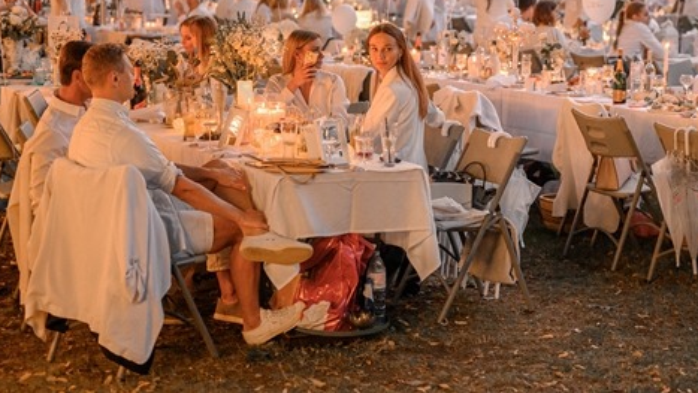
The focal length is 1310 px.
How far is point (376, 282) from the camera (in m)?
6.281
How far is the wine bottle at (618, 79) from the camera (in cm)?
915.6
